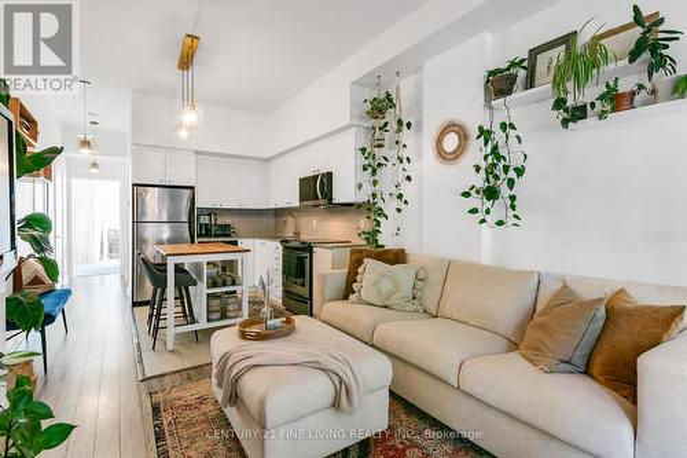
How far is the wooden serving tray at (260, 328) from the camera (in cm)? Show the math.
Opposite edges: (237, 329), (295, 327)
Physical size ≈ 36.0 cm
Apparent size = √((295 − 237)² + (329 − 327)²) = 58 px
Focal length ≈ 350 px
Distance = focal length × physical size ÷ apparent size = 350 × 36.0 ÷ 58 = 217.2 cm
